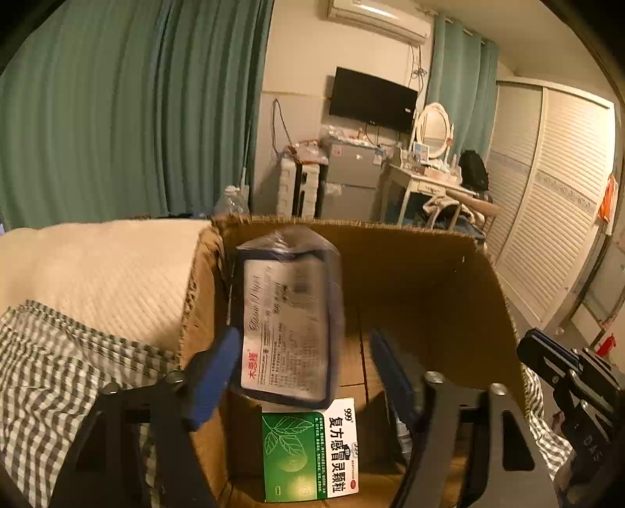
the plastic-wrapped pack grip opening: 8 centimetres
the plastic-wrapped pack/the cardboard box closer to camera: the plastic-wrapped pack
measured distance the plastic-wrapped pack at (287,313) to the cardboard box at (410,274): 15 centimetres
